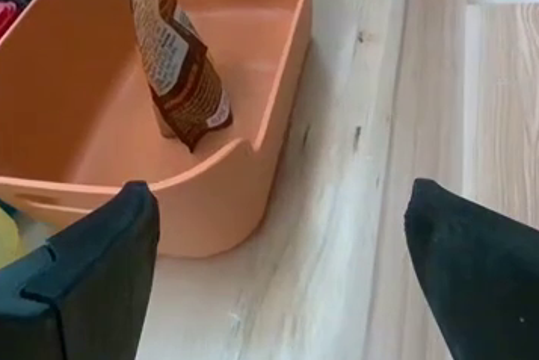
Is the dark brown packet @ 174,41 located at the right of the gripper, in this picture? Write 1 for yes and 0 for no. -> 0
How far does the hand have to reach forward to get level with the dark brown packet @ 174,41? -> 149 mm.
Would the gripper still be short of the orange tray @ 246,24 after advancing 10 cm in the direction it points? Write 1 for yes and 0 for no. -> 1
